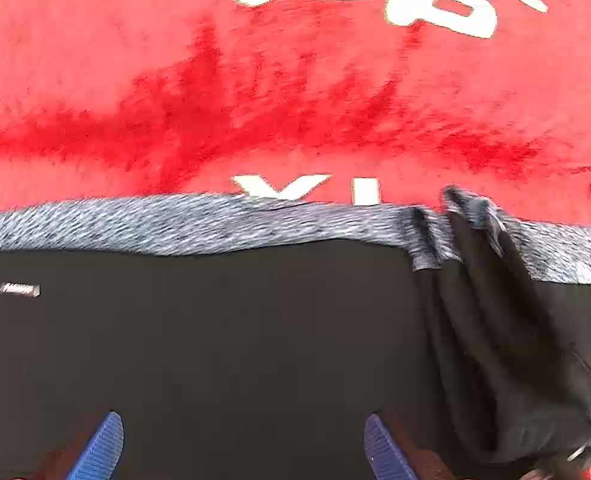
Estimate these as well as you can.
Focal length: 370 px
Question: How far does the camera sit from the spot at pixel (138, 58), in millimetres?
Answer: Approximately 170 mm.

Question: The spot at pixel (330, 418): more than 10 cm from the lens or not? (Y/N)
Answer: Y.

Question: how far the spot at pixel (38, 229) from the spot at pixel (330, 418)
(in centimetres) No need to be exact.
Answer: Approximately 20 cm.

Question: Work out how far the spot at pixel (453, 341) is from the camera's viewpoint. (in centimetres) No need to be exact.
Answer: Approximately 19 cm.

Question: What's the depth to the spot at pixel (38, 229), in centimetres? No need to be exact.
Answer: Approximately 19 cm.

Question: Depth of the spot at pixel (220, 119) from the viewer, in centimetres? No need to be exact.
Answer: Approximately 22 cm.

